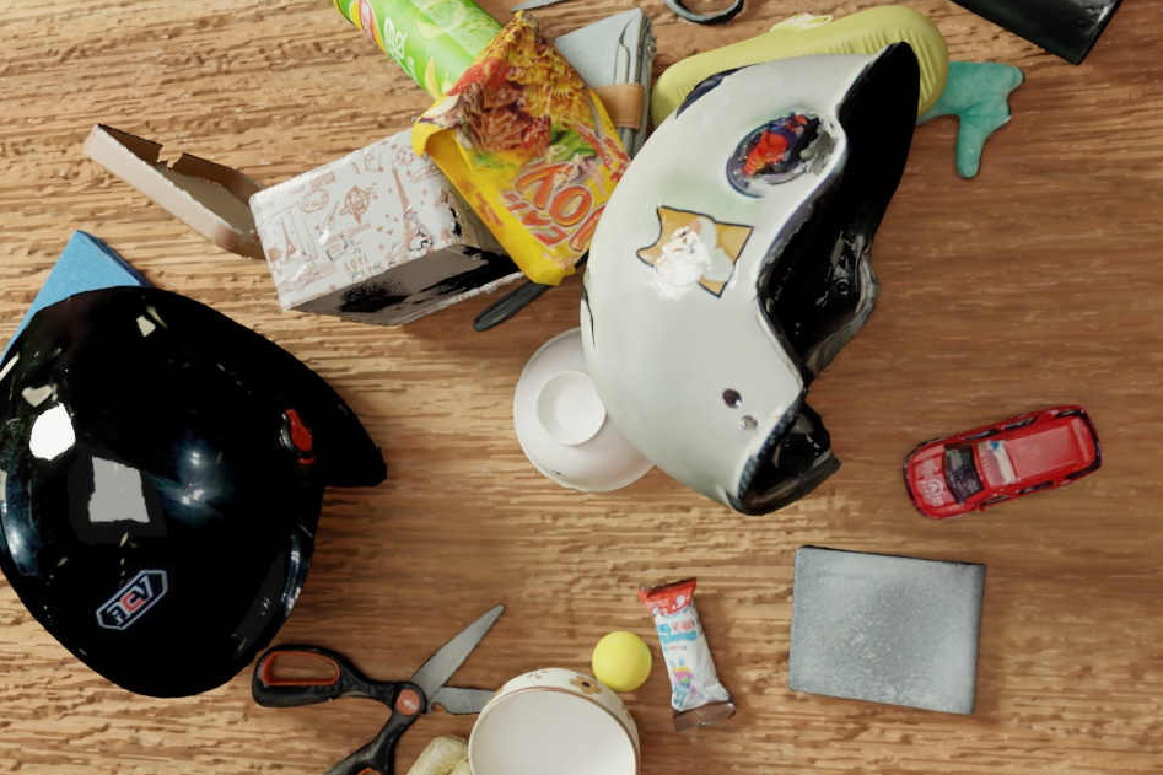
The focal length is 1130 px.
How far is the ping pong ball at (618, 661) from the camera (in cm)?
76.8
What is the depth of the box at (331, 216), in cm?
75.9
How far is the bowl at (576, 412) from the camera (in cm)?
76.7
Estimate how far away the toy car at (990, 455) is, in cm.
70.7
